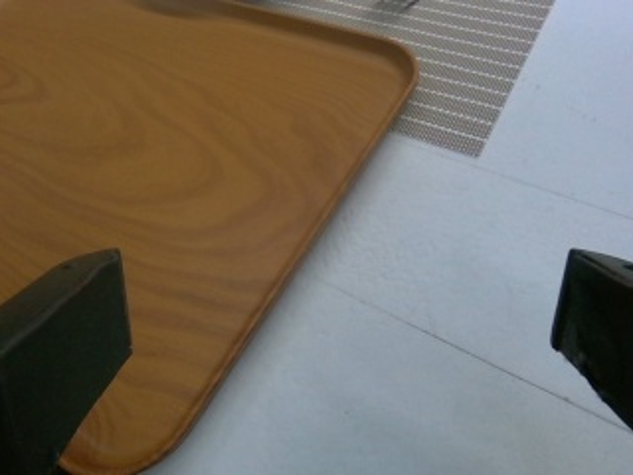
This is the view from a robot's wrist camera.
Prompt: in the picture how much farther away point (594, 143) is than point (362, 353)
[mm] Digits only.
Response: 45

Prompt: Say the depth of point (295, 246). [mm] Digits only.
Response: 201

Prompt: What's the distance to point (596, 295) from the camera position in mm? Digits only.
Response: 82

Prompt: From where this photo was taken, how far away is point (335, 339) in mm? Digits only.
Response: 179

